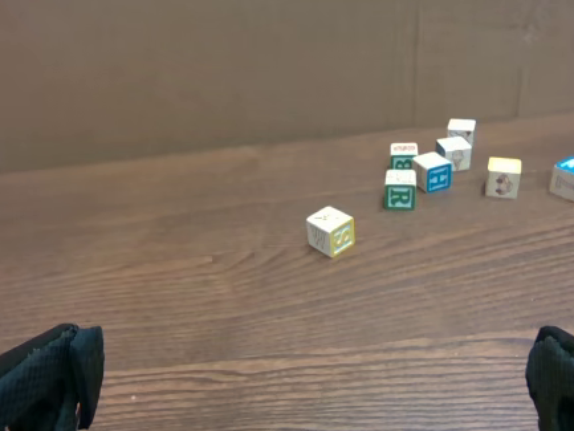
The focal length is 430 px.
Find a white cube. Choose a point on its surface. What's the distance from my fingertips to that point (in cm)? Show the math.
Where the fingertips would meet: at (294, 350), depth ≈ 9.5 cm
White cube: at (330, 224), depth ≈ 37.8 cm
Ahead = object depth - fingertip depth = 37.8 - 9.5 = 28.3 cm
Right of the fingertips ≈ 2.9 cm
Down from the fingertips ≈ -1.0 cm
Total distance = sqrt(ahead^2 + right^2 + down^2) = sqrt(28.3^2 + 2.9^2 + (-1.0)^2) = 28.5 cm
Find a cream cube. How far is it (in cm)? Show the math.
Position in the image: (504, 167)
Opposite edges: (501, 196), (506, 158)
Apparent size = sqrt((506 - 501)^2 + (196 - 158)^2) = 38 px
Actual size ≈ 3.9 cm
Distance = focal length * actual size / apparent size = 430 * 3.9 / 38 = 44.1 cm
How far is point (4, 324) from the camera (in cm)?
35.4
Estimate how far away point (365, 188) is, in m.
0.485
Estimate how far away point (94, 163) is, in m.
0.683
